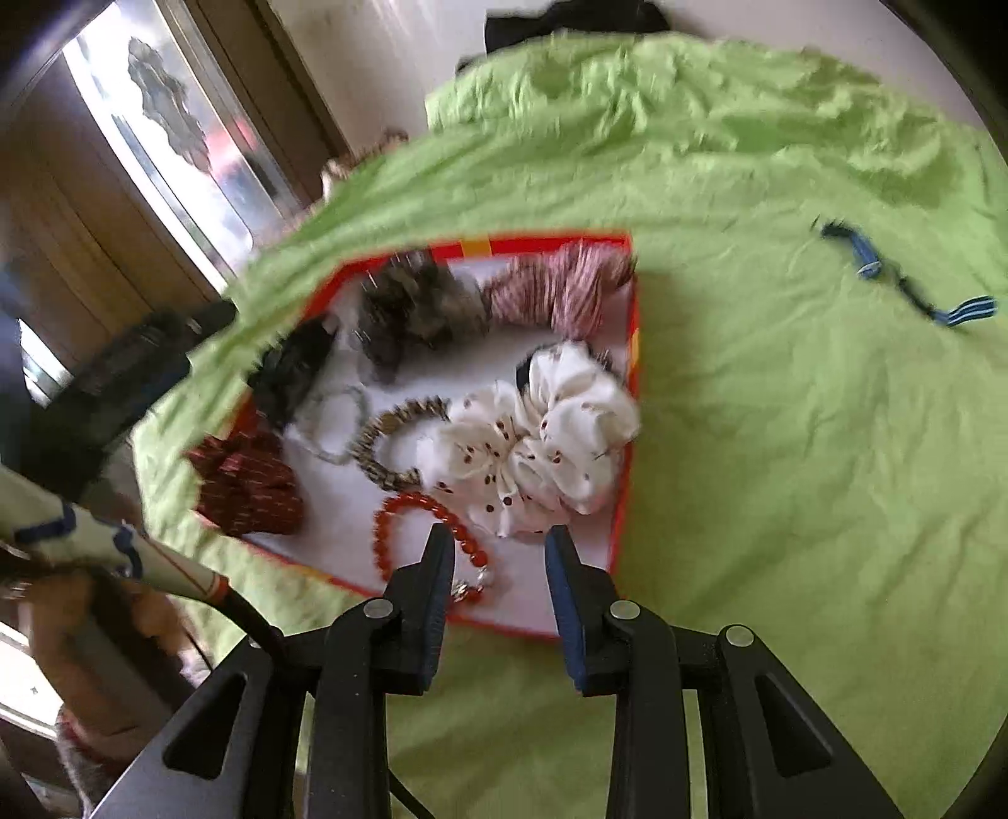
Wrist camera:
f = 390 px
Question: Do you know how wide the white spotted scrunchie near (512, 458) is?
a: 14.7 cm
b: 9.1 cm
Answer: b: 9.1 cm

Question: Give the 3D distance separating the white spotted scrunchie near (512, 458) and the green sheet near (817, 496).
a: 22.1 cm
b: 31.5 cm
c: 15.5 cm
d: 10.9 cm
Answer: c: 15.5 cm

